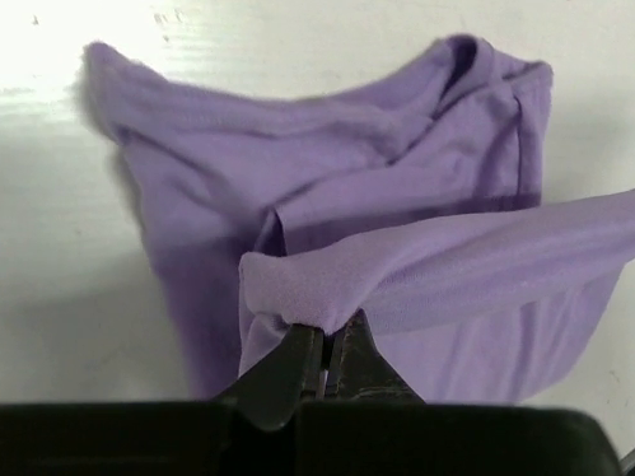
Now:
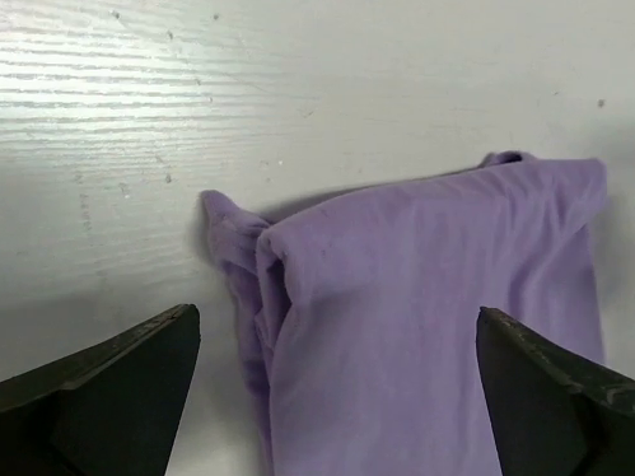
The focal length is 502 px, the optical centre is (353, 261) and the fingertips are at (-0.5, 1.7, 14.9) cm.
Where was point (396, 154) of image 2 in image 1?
[327, 26]
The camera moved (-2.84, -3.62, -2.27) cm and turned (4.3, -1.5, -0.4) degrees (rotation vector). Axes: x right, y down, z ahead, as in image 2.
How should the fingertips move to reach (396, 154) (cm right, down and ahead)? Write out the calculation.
In image 1: (327, 26)
Lens distortion: small
With the camera's turn undone = (327, 26) rotated by (-4.3, 1.5, 0.4) degrees = (342, 71)
Shift in y = 71 - 154 = -83 px
Pixels from centre = 71 - 261 = -190 px
Depth = (focal length · move down - pixels from centre · move ahead) / shift = (502 · (-3.62) - (-190) · (-2.27)) / (-83) = (-1817.24 - 431.3) / (-83) = -2248.54 / (-83) = 27.1 cm
Right of the camera = (x - centre x) · depth / focal length = (396 - 353) · 27.1 / 502 = 2.3 cm
Down from the camera = (y - centre y) · depth / focal length = (154 - 261) · 27.1 / 502 = -5.8 cm
From the fingertips = (right, down, depth) - fingertips = (2.3, -5.8, 27.1) - (-0.5, 1.7, 14.9) = (2.8, -7.5, 12.2) cm
Is that point where the fingertips would close? no
